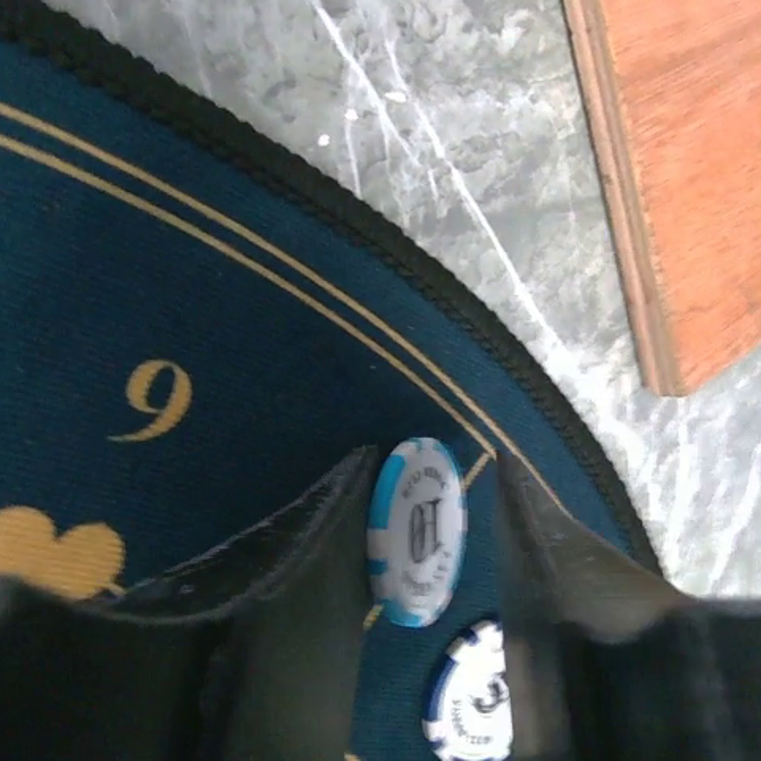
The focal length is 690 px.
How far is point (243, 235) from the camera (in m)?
0.13
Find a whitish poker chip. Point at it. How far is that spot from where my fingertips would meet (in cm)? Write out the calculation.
Where the fingertips would meet: pixel (434, 465), depth ≈ 14.9 cm
Whitish poker chip: pixel (420, 516), depth ≈ 14.6 cm
Ahead = object depth - fingertip depth = 14.6 - 14.9 = -0.3 cm
Right of the fingertips ≈ -0.3 cm
Down from the fingertips ≈ 1.1 cm
Straight-line distance = √(ahead² + right² + down²) = √((-0.3)² + (-0.3)² + 1.1²) = 1.2 cm
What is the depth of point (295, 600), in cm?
7.1
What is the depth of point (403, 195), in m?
0.15
